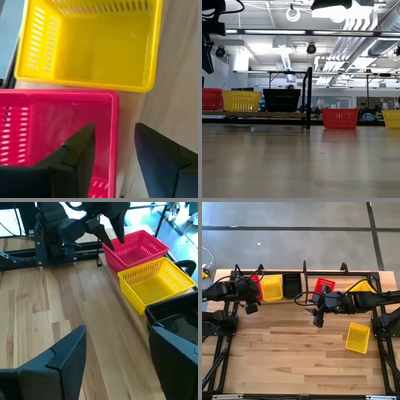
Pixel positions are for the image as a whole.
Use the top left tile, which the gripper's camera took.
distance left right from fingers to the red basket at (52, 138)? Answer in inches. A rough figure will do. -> Close to 3 in to the left.
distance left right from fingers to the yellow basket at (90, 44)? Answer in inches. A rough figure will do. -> Close to 1 in to the left.
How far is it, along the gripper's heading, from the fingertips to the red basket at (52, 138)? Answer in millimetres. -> The red basket at (52, 138) is 136 mm ahead.
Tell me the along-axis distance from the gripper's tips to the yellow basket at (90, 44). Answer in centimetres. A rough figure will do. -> 17 cm more.
